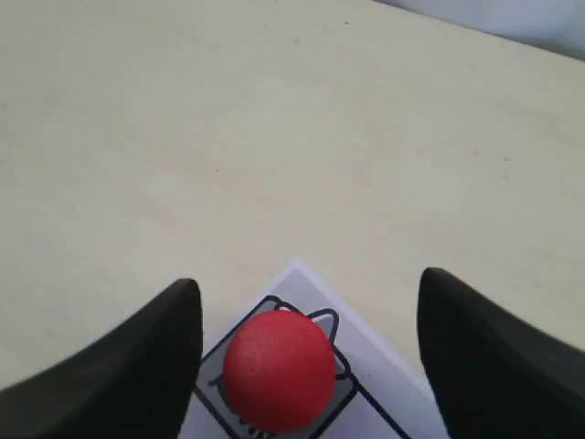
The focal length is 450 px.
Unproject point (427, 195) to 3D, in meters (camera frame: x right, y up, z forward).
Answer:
(0.065, 0.003, 0.217)

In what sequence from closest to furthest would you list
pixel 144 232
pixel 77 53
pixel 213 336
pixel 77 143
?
pixel 213 336
pixel 144 232
pixel 77 143
pixel 77 53

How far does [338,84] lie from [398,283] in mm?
113

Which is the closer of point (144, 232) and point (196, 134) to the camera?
point (144, 232)

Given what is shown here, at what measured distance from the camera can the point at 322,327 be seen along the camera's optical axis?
0.632ft

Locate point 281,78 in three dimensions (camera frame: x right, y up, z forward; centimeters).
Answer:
(-0.5, 6.8, 25.0)

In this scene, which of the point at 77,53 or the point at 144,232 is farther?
the point at 77,53

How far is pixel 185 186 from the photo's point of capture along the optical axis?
22.4 centimetres

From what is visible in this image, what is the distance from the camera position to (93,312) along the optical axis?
0.653 ft

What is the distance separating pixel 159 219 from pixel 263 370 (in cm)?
10.9

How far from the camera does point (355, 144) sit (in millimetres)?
230

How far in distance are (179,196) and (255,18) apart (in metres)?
0.121

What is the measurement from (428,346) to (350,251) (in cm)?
9.8

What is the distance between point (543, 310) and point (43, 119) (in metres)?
0.261

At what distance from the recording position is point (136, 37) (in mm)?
265

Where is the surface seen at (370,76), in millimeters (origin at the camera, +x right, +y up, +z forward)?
(43, 69, 248)

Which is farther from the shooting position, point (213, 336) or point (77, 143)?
point (77, 143)

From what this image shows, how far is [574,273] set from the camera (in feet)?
0.654

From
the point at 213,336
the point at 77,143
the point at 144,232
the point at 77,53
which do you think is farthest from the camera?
the point at 77,53

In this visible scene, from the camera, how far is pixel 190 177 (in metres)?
0.226

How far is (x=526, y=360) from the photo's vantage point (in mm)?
72

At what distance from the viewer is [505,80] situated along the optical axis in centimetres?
24.4

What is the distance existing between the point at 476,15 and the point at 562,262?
14.7 centimetres
